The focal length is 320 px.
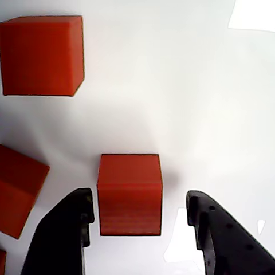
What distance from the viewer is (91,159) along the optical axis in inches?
4.27

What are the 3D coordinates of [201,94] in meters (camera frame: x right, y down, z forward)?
(0.020, -0.014, 0.099)

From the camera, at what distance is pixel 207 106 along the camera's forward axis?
0.100 m

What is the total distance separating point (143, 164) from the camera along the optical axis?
103 millimetres

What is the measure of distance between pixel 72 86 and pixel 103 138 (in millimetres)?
28

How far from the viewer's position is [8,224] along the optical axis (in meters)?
0.095

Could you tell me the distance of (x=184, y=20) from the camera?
9.0 centimetres

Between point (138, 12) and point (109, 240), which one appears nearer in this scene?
point (138, 12)

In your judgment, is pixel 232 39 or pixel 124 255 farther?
pixel 124 255

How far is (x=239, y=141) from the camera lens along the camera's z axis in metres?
0.105

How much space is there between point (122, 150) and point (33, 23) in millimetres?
53

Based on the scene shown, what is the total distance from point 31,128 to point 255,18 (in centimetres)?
8.4

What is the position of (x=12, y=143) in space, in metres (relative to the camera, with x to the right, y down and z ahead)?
(-0.046, 0.002, 0.107)

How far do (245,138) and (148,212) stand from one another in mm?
42

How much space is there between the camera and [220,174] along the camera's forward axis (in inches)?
4.34

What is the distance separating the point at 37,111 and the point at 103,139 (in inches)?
0.97

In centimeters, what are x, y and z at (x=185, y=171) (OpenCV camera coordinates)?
(1.7, 1.2, 11.0)

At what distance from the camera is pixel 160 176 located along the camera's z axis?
0.096m

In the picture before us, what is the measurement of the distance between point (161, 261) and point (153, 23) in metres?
0.096

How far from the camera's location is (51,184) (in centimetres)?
11.3
